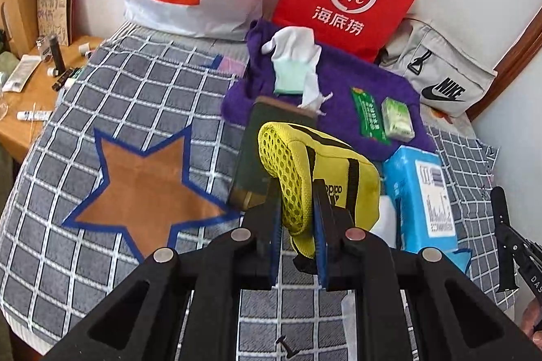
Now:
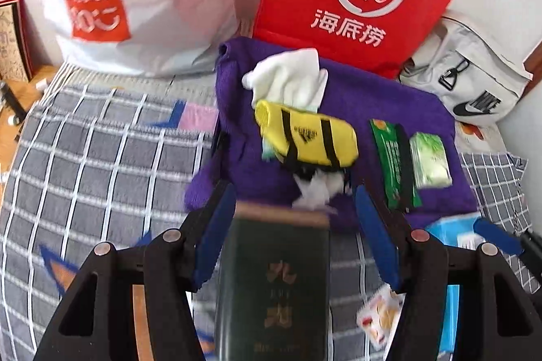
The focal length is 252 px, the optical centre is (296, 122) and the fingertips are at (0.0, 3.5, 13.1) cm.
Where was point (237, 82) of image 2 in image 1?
[260, 46]
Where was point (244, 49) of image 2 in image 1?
[267, 26]
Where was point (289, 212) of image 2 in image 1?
[293, 107]
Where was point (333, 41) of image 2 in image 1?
[327, 29]
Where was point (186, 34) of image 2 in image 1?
[233, 10]
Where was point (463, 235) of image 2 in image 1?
[421, 161]
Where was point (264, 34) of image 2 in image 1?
[280, 20]
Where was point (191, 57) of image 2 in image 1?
[232, 26]
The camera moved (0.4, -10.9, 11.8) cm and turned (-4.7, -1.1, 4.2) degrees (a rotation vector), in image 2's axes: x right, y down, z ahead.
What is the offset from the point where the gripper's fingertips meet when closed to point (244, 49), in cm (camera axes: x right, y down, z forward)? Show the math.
Same point in image 1: (267, 26)
Lens distortion: too large to triangulate
Depth by eye ≈ 28.7 cm
Right of the camera ≈ -6.1 cm
Down from the camera ≈ -8.8 cm
Offset = (right, down, depth) − fingertips = (-6.1, -8.8, 28.7) − (0.0, 3.5, 13.1) = (-6.1, -12.3, 15.6) cm
Between the fingers? no
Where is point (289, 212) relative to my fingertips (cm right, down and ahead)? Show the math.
Same point in image 1: (293, 107)
Lens distortion: small
Corrected for the turn = (293, 107) rotated by (4.7, 1.1, -4.2) degrees = (296, 86)
Shift in y = 86 − 212 = -126 px
Pixels from centre = 86 − 122 = -36 px
Depth = (focal length × move down − pixels from centre × move ahead) / shift = (252 × (-10.9) − (-36) × 11.8) / (-126) = (-2746.8 − (-424.8)) / (-126) = -2322 / (-126) = 18.4 cm
Right of the camera ≈ -0.5 cm
Down from the camera ≈ 6.9 cm
Offset = (right, down, depth) − fingertips = (-0.5, 6.9, 18.4) − (0.0, 3.5, 13.1) = (-0.5, 3.4, 5.3) cm
Between the fingers? no
